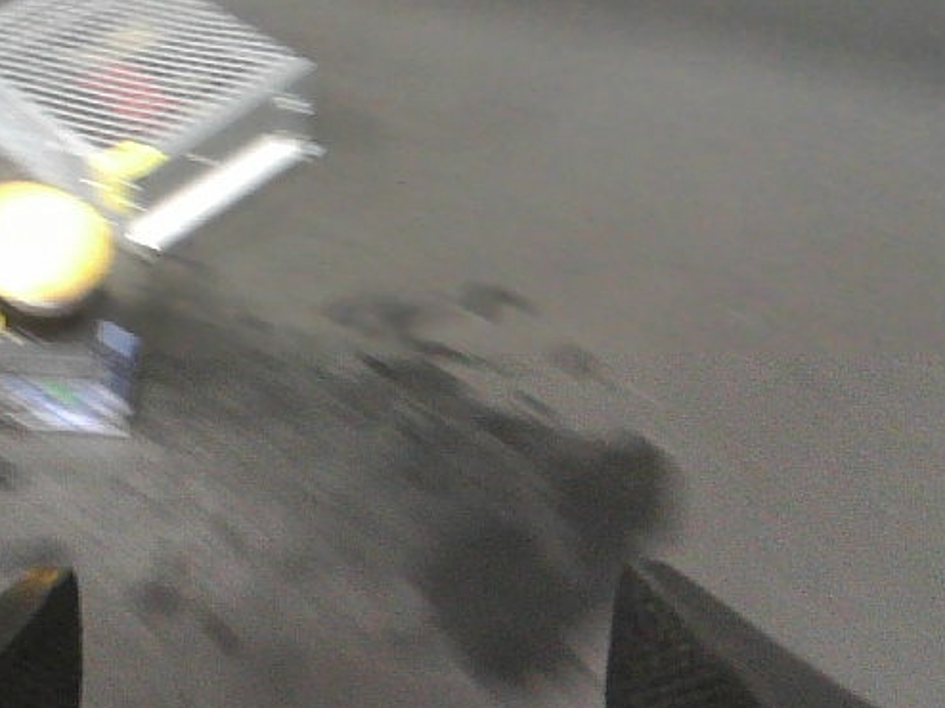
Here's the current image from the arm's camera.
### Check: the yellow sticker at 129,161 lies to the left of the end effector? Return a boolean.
true

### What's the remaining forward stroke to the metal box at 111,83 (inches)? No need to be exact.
11

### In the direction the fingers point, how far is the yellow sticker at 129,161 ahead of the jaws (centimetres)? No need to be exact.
25

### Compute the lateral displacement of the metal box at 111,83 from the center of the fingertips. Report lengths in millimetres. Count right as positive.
-88

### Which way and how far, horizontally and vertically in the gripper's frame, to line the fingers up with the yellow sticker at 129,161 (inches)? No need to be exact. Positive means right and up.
(-3, 1)

